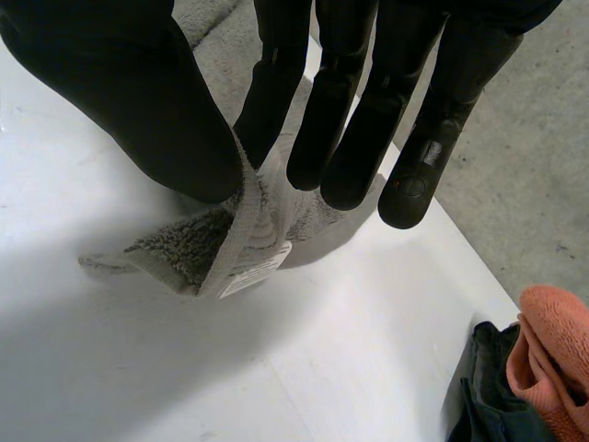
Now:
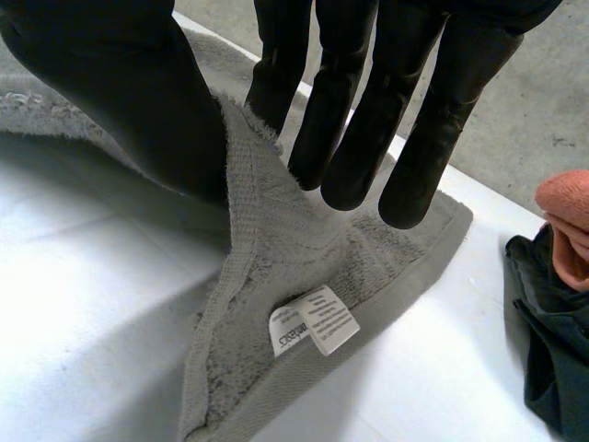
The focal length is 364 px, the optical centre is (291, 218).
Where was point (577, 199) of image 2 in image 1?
[549, 319]
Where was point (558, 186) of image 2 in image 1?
[540, 298]
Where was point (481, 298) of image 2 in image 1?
[436, 366]
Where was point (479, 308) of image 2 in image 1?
[430, 373]
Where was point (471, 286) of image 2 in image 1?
[432, 352]
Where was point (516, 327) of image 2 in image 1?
[455, 401]
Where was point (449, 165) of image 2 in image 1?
[458, 229]
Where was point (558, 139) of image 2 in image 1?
[562, 246]
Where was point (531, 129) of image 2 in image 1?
[543, 228]
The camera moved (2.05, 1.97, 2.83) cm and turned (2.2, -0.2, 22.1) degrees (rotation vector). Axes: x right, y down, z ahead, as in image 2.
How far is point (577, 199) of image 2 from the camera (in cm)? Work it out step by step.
Same point in image 1: (549, 319)
Lens distortion: small
Without the rotation = (549, 319) rotated by (-2.2, 0.2, -22.1) degrees = (574, 228)
Disparity in y = 228 - 199 = 29 px
Pixels from centre = 228 - 218 = 10 px
Depth = (focal length * move down - pixels from centre * move ahead) / disparity = (364 * 1.97 - 10 * 2.83) / 29 = (717.08 - 28.3) / 29 = 688.78 / 29 = 23.8 cm
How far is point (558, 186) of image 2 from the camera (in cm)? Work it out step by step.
Same point in image 1: (540, 298)
Lens distortion: small
Without the rotation = (540, 298) rotated by (-2.2, 0.2, -22.1) degrees = (557, 212)
Disparity in y = 212 - 186 = 26 px
Pixels from centre = 212 - 218 = -6 px
Depth = (focal length * move down - pixels from centre * move ahead) / disparity = (364 * 1.97 - (-6) * 2.83) / 26 = (717.08 - (-16.98)) / 26 = 734.06 / 26 = 28.2 cm
